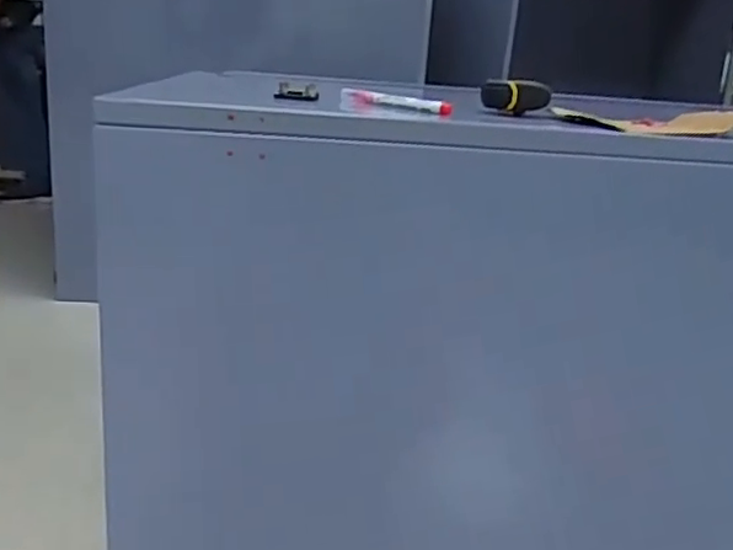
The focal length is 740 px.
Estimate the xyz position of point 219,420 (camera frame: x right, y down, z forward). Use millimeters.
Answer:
(-146, 144, 736)

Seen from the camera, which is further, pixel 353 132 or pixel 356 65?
pixel 356 65

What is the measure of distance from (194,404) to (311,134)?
0.289 m

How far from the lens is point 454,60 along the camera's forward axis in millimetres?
2665

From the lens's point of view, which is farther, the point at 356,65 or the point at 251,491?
the point at 356,65

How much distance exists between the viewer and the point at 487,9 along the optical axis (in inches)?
95.73

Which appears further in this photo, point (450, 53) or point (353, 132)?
point (450, 53)

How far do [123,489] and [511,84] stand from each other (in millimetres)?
533

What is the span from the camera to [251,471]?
28.96 inches

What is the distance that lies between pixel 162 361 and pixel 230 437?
103mm

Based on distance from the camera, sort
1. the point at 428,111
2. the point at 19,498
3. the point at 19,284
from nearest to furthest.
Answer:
the point at 428,111
the point at 19,498
the point at 19,284

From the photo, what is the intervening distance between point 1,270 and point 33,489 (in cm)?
88.7

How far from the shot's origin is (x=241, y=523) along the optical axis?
2.378 feet

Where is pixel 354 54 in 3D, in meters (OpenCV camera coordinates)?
(-0.043, -0.816, 2.748)

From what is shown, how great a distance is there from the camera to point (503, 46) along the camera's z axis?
236.7cm

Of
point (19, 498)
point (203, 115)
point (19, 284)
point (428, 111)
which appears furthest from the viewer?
point (19, 284)

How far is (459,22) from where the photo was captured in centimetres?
259.3

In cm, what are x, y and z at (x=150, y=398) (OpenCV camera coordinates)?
(-20.5, 11.7, 70.5)

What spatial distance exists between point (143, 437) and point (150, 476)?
39mm

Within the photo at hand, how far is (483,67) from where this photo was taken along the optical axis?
2507 mm

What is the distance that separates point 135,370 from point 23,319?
170.7 cm

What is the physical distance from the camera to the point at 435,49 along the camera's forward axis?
271.4cm

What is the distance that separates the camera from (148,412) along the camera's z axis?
2.320 feet
